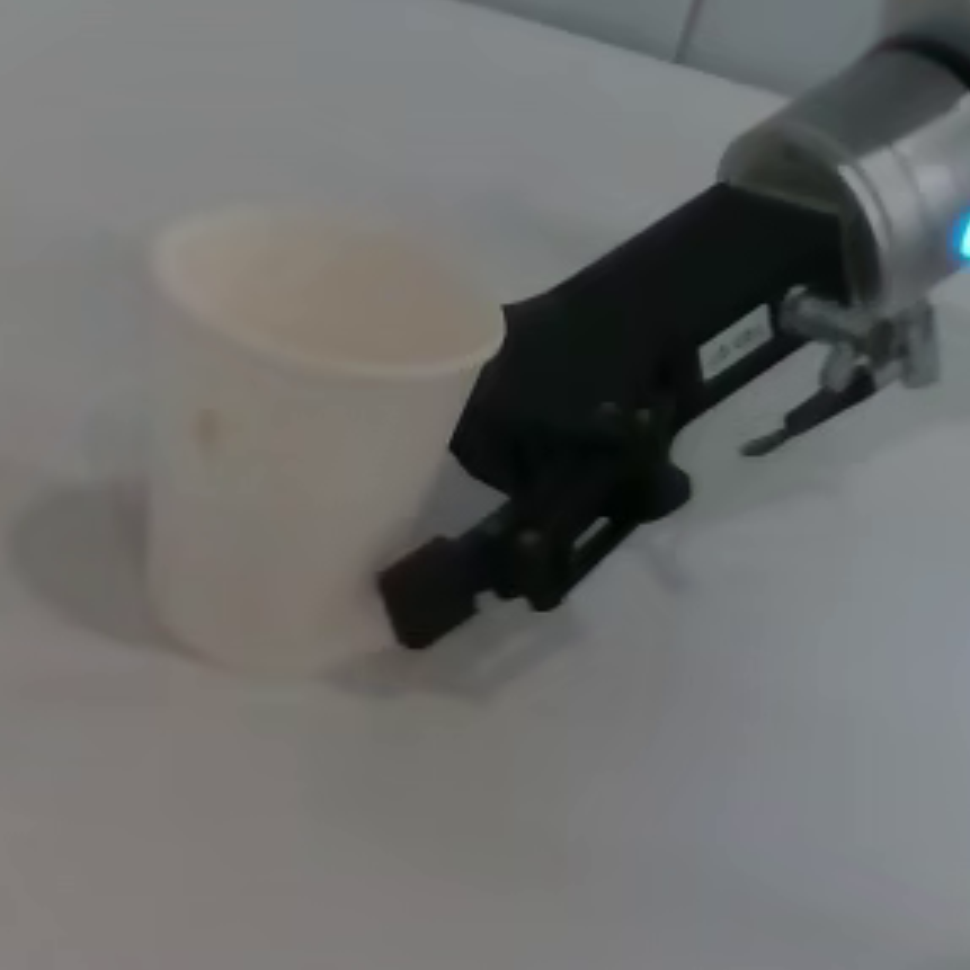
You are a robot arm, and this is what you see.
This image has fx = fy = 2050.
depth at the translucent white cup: 39.9 centimetres
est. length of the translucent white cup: 9.5 centimetres
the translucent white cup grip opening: 5.9 centimetres
